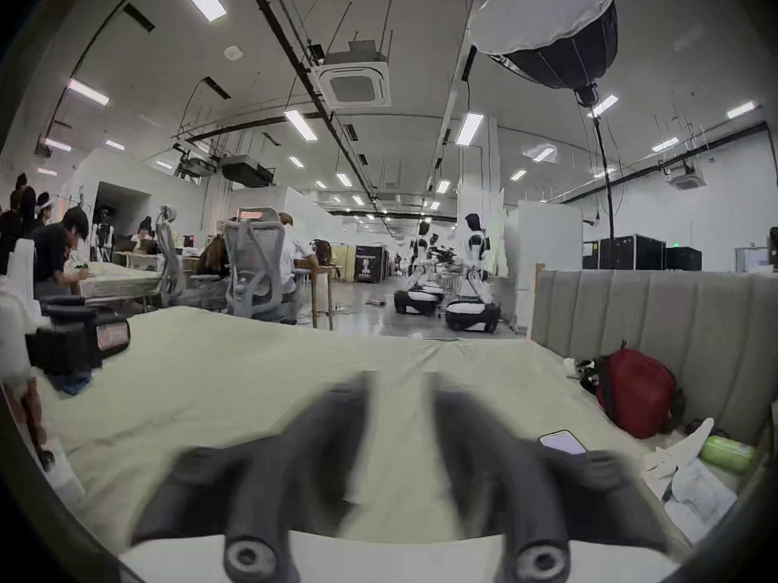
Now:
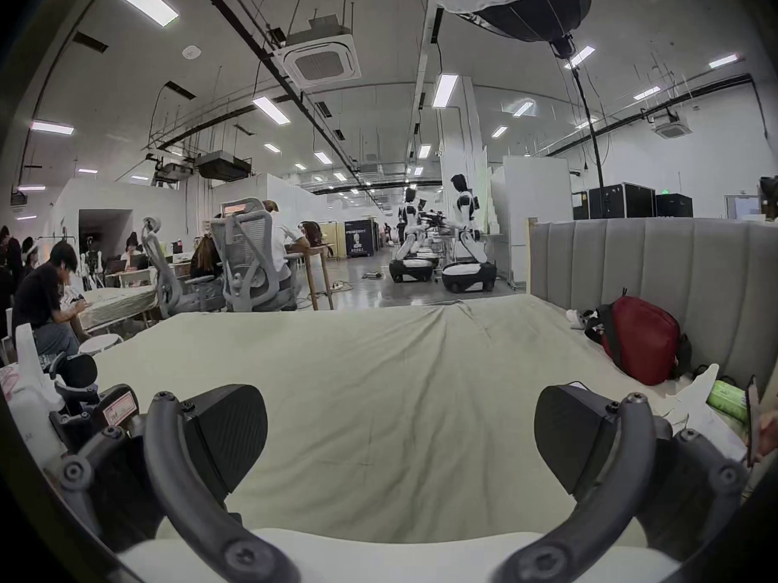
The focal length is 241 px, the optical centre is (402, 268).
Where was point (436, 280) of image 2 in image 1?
[438, 315]
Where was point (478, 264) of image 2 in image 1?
[482, 305]
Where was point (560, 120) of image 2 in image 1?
[578, 169]
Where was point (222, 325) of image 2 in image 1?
[219, 326]
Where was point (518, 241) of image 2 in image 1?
[524, 285]
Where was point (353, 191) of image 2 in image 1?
[369, 216]
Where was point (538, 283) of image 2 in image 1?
[539, 329]
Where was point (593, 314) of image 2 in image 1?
[591, 364]
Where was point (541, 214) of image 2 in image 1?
[548, 261]
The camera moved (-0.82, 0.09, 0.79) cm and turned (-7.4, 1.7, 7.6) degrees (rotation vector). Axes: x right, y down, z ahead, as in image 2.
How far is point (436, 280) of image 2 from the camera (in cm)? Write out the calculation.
Match in image 1: (438, 315)
Lens distortion: small
Without the rotation = (438, 315) rotated by (7.4, -1.7, -7.6) degrees = (434, 279)
Shift in x = 434 - 436 = -2 px, too small to triangulate
Depth by eye ≈ 390.9 cm
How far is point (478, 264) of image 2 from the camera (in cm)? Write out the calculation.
Match in image 1: (482, 305)
Lens distortion: small
Without the rotation = (482, 305) rotated by (7.4, -1.7, -7.6) degrees = (476, 263)
Shift in x = 476 - 478 = -2 px, too small to triangulate
Depth by eye ≈ 299.0 cm
